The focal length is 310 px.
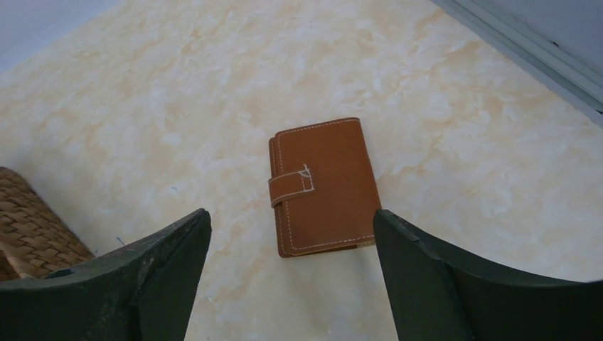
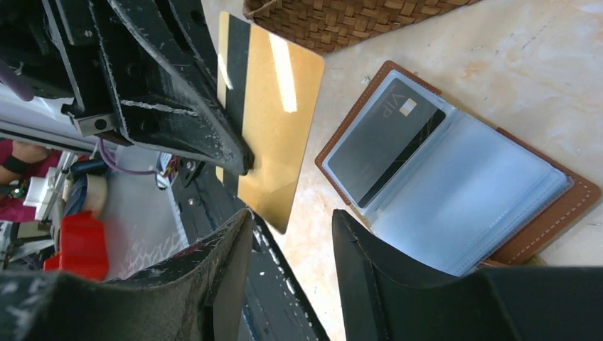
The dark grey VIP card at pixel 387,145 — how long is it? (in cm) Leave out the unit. 8.5
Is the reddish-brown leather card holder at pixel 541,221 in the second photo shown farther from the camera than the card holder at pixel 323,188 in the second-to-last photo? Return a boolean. False
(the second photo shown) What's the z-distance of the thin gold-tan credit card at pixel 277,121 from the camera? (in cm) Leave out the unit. 12.0
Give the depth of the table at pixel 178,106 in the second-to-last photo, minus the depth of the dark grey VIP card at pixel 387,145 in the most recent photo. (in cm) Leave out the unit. 11.3
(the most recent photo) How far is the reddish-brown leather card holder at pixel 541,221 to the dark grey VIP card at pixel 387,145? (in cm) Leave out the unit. 9.8
